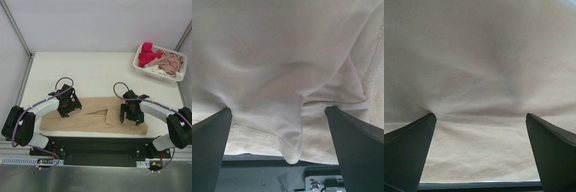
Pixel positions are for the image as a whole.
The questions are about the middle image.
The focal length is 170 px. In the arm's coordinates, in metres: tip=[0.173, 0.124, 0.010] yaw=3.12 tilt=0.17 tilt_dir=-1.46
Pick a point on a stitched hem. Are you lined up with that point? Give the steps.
Stitched hem: pixel (289, 146)
Where the gripper would land: (278, 110)
Gap right in the image ~ 0.010 m
Gap up in the image ~ -0.034 m
Image right, in the arm's axes = (cos(yaw), sin(yaw)) = (cos(3.12), sin(3.12)) = (-1.000, 0.022)
Image up, in the arm's axes = (-sin(yaw), cos(yaw)) = (-0.022, -1.000)
Move = gap right * image right + gap up * image up = 0.010 * (-1.000, 0.022) + (-0.034) * (-0.022, -1.000) = (-0.009, 0.034) m
Goal = tip + move = (0.173, 0.124) + (-0.009, 0.034) = (0.164, 0.158) m
Distance to move = sqrt((-0.009)**2 + 0.034**2) = 0.035 m
Lined up (within 0.02 m)? 0.035 >= 0.02, so no
